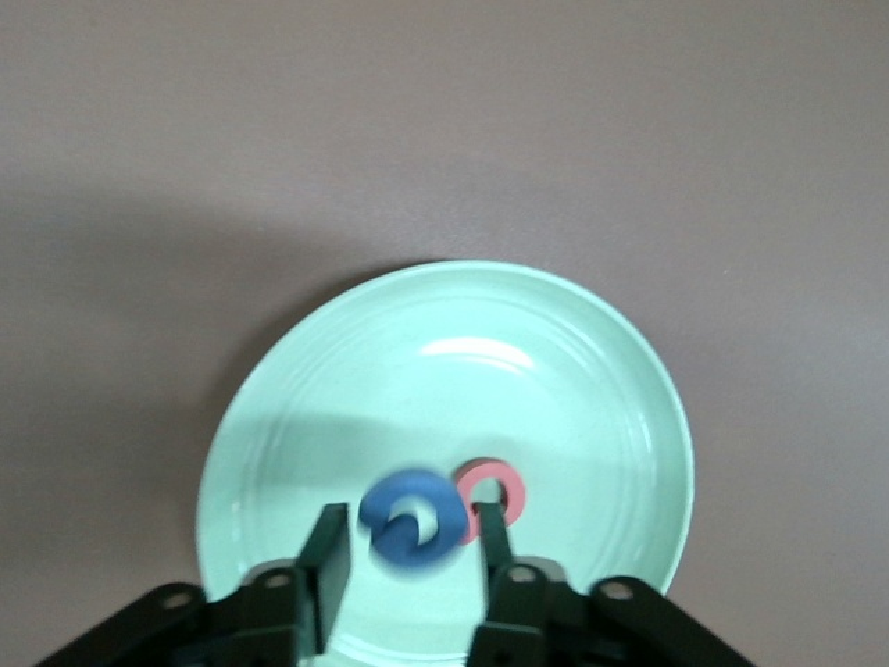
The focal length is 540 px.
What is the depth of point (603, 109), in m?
0.226
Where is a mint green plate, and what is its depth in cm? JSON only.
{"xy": [442, 364], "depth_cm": 21.6}
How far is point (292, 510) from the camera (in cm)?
20.8
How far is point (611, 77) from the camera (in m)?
0.225
